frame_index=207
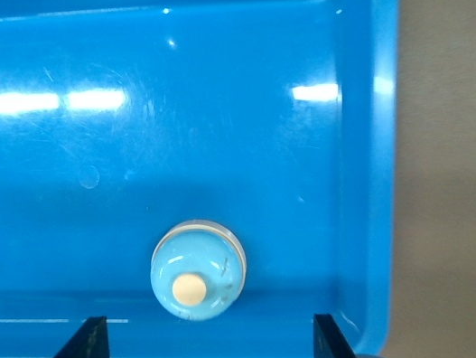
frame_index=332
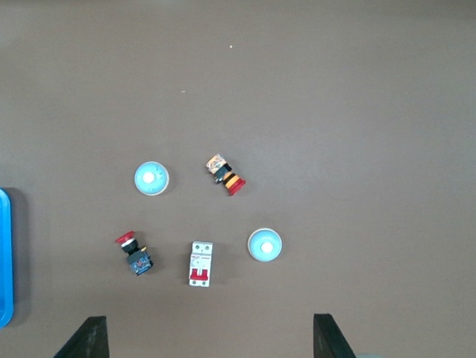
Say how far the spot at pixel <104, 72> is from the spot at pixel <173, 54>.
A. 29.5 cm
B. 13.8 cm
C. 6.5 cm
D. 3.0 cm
B
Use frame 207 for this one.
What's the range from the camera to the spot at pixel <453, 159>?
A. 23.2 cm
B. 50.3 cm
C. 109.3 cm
A
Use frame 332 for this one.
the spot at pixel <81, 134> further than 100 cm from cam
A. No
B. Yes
A
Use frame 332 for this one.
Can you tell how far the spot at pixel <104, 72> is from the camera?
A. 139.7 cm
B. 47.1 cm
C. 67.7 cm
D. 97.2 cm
C
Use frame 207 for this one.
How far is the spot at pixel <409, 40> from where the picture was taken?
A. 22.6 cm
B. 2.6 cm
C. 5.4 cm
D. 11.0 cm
A
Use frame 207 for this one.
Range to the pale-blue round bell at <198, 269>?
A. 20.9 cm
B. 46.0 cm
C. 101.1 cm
A
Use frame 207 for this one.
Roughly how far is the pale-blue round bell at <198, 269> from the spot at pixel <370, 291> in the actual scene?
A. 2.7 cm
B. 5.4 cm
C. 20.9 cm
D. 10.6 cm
D
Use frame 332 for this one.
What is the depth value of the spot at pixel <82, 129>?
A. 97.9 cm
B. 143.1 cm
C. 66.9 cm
C
